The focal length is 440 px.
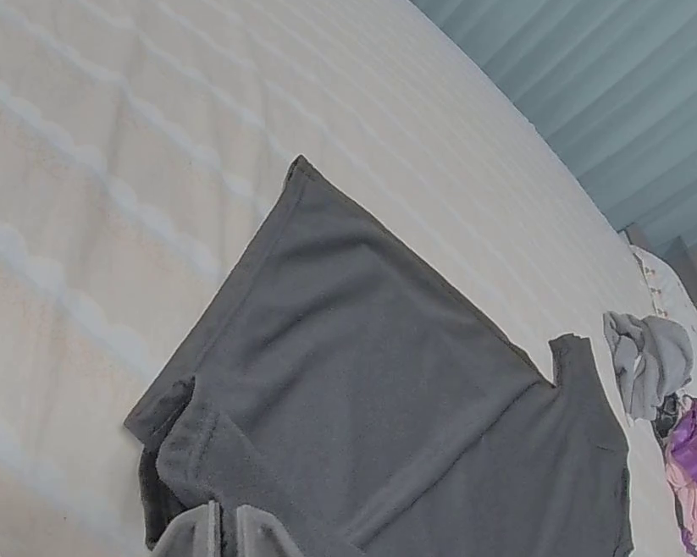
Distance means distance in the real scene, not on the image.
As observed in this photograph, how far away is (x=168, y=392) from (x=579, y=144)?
6.084 ft

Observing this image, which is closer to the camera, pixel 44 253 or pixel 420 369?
pixel 44 253

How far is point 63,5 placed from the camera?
28.1 cm

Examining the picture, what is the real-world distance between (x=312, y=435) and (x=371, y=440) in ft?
0.157

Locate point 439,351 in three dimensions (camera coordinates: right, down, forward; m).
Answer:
(0.078, 0.060, 0.374)

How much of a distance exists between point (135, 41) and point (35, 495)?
34.9 cm

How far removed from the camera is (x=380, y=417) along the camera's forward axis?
11.54 inches

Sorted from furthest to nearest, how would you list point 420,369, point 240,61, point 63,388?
point 240,61 > point 420,369 > point 63,388

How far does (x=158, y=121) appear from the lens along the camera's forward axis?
288 mm

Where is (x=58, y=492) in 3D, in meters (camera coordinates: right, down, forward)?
(-0.123, 0.096, 0.152)

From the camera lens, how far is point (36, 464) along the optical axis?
0.149 m

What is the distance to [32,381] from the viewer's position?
0.525 ft

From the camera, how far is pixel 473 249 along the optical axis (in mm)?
527

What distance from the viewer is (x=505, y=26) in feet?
4.771

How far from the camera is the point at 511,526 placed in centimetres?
34.1

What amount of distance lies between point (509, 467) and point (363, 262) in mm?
221

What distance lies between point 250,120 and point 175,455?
28.3 centimetres

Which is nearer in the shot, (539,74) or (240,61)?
(240,61)

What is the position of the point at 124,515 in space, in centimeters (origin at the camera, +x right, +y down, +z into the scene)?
(-9.7, 11.0, 16.7)

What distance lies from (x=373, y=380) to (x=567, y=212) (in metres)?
0.894

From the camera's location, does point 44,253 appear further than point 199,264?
No

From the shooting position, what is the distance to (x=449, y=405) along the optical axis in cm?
35.0

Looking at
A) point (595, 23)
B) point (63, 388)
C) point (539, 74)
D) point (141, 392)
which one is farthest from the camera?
point (539, 74)
